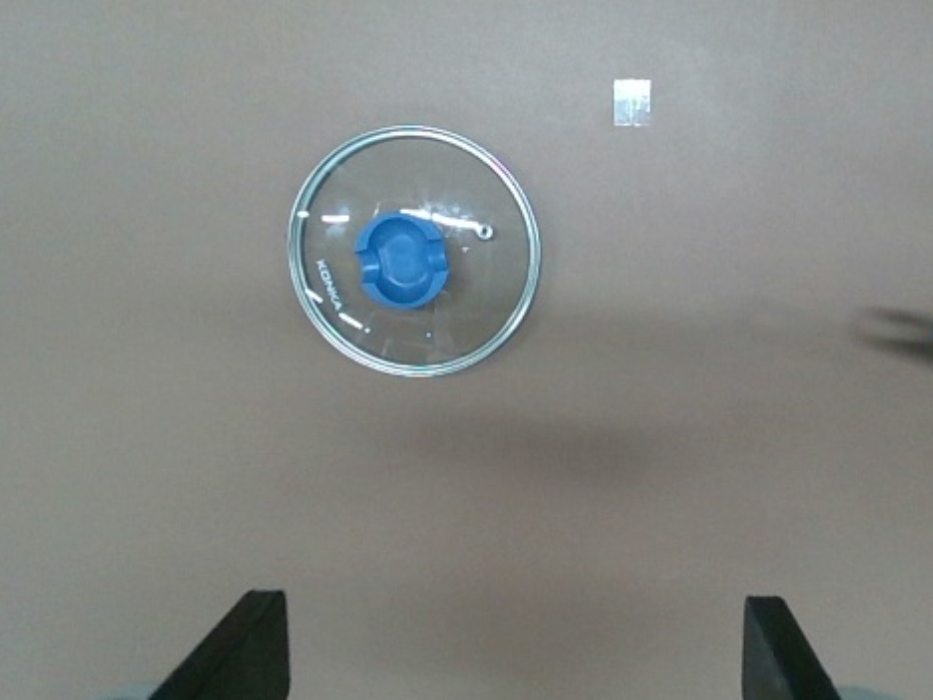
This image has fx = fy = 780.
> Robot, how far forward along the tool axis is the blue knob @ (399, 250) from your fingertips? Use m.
approx. 0.319 m
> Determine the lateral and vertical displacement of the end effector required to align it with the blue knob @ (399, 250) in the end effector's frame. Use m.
left: 0.094 m, up: 0.076 m
